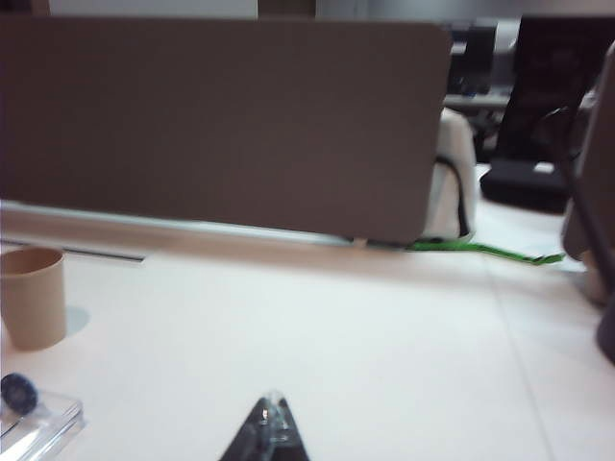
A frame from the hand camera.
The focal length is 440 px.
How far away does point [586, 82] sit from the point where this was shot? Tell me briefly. Maybe 102.9 inches.
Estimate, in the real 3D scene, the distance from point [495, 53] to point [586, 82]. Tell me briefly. Roughly 52.7 inches.
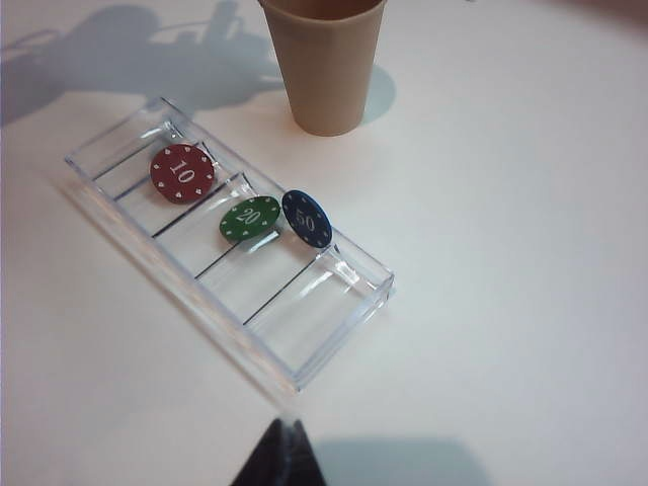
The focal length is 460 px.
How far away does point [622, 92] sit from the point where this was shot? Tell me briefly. Maybe 13.5 inches.
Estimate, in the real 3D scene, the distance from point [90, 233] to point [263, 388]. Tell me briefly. Roughly 6.0 inches.
